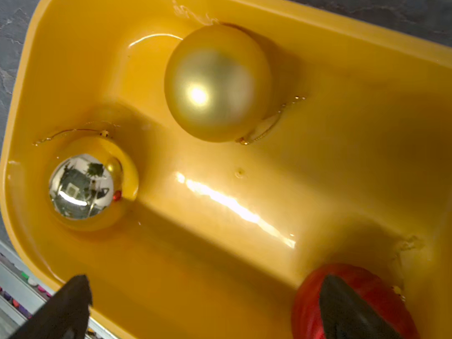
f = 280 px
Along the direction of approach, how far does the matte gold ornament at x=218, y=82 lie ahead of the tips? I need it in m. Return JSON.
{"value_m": 0.070}
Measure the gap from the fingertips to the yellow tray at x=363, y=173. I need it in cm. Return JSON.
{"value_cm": 11.7}
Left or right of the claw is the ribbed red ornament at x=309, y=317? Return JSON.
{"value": "right"}
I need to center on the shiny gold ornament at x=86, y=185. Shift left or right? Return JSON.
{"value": "left"}
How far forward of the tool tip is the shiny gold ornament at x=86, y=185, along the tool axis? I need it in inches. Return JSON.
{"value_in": 3.0}
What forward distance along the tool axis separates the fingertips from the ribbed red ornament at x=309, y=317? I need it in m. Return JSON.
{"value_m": 0.025}
